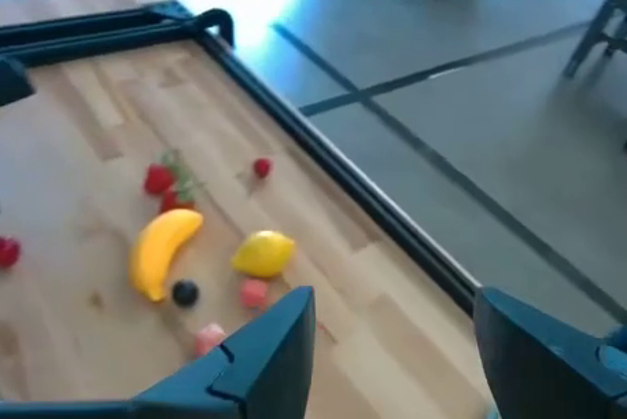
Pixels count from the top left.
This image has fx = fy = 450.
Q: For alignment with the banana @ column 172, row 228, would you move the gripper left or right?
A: left
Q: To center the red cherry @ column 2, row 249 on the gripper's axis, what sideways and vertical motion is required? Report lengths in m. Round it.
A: left by 0.32 meters, then down by 0.09 meters
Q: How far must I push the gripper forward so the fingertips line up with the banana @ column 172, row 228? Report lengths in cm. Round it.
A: 29 centimeters
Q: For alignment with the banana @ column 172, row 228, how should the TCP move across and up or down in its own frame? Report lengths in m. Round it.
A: left by 0.19 meters, then down by 0.09 meters
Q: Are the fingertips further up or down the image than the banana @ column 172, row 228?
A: down
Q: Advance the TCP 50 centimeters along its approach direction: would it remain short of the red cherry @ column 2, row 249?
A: no
